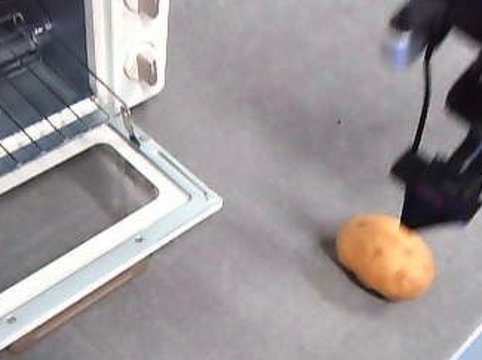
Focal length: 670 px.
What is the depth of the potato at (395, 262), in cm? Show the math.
True size ≈ 9.3 cm
Endpoints: (343, 225), (427, 285)
Apparent size = √((427 − 343)² + (285 − 225)²) = 103 px
Distance from the camera = focal length × true size / apparent size = 670 × 9.3 / 103 = 60.5 cm
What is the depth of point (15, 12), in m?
0.67
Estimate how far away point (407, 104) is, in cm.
76.2
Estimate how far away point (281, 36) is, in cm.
79.8
